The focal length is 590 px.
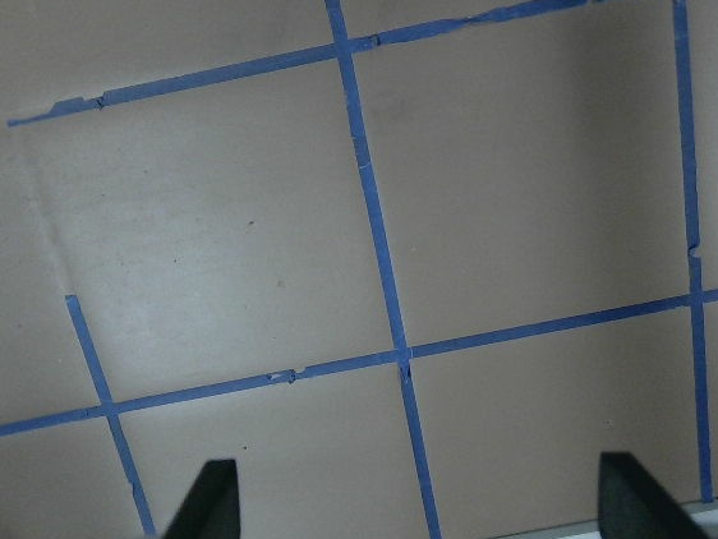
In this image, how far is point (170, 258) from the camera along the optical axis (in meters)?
0.462

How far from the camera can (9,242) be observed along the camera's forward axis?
0.459 m

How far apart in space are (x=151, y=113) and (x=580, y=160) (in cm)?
31.7

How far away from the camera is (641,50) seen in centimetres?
41.6

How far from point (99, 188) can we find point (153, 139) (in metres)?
0.057

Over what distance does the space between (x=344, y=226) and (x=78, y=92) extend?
0.703 feet

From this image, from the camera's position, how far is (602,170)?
44.0 centimetres

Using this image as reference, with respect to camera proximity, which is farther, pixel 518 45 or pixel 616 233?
pixel 616 233

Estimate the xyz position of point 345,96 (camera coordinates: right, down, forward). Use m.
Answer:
(-0.010, -0.125, 0.427)

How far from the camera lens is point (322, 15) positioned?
412 mm

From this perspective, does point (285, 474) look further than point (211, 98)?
Yes

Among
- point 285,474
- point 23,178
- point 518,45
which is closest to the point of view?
point 518,45

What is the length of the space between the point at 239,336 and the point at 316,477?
0.142 meters

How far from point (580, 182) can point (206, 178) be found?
0.281 meters

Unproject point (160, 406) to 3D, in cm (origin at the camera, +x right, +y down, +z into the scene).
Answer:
(-16.4, 11.3, 49.7)

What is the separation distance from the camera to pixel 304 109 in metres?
0.430

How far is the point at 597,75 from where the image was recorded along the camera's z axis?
421mm

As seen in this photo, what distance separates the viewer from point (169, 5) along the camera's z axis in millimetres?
411

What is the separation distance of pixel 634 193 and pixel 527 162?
86 mm

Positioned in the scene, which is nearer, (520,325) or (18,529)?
(520,325)

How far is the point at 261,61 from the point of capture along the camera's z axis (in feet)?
1.380

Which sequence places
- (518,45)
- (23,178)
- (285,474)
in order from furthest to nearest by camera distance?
(285,474) > (23,178) > (518,45)

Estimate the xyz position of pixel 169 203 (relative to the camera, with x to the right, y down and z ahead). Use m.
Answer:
(-0.143, -0.050, 0.450)
